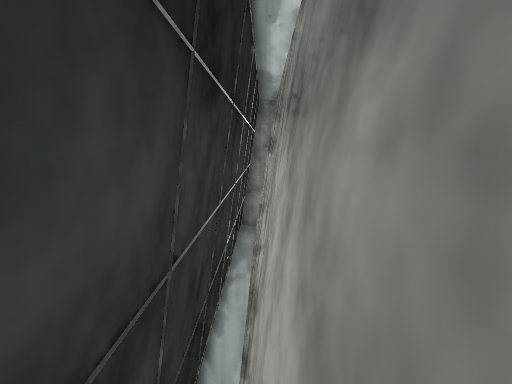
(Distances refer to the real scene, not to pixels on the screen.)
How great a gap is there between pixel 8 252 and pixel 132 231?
0.130m

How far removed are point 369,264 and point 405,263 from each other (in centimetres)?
2.1

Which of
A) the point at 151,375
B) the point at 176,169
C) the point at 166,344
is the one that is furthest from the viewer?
the point at 166,344

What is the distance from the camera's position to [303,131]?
305mm

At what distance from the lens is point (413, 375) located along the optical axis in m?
0.061

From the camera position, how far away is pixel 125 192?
0.760 ft

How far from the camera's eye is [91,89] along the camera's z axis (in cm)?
16.8

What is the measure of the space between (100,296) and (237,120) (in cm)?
84.8

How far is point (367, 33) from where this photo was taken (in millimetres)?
132

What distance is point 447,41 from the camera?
68 mm

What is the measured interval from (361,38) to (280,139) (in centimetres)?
60.2

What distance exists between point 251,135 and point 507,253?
2133 millimetres

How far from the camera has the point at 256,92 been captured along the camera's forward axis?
75.02 inches

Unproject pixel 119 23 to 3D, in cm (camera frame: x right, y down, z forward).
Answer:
(-9.1, -11.2, 18.6)

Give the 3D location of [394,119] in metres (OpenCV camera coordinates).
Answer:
(0.045, -0.023, 0.090)

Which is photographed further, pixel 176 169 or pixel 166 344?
pixel 166 344

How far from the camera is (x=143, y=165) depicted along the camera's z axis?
0.259 meters

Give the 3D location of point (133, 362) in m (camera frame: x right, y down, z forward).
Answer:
(-0.138, 0.192, 0.314)

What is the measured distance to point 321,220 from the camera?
0.164m

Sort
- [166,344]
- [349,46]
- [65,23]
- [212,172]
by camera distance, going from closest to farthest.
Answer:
[65,23], [349,46], [166,344], [212,172]

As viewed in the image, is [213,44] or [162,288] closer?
[162,288]

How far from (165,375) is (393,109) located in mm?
559

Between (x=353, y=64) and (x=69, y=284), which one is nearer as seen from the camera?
(x=353, y=64)
